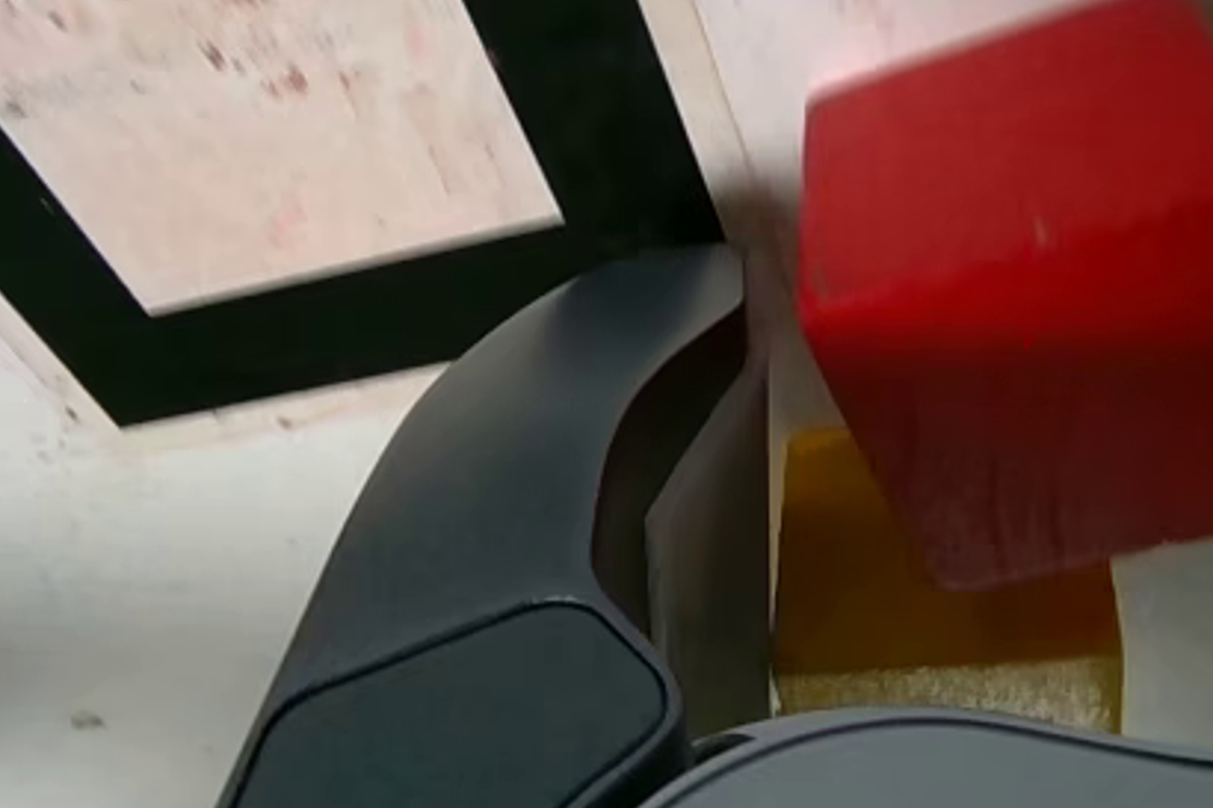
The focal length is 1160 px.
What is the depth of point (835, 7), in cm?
12.0
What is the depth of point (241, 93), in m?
0.13
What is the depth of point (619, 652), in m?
0.07
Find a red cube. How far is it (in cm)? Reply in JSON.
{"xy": [1051, 300], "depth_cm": 9.8}
